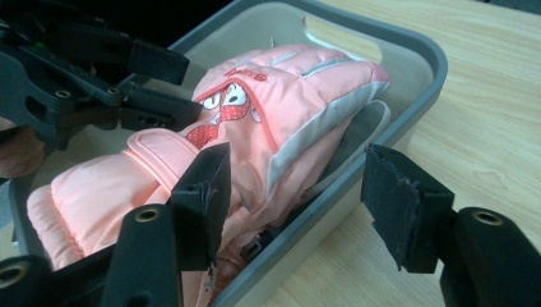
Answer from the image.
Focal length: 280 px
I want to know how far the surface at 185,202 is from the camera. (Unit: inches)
roughly 2.8 inches

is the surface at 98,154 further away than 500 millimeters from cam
no

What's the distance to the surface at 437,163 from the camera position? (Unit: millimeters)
roughly 220 millimeters

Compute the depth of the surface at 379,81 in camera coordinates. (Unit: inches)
roughly 6.9 inches

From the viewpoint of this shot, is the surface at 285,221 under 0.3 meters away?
yes

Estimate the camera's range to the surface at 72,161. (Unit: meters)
roughly 0.229 meters

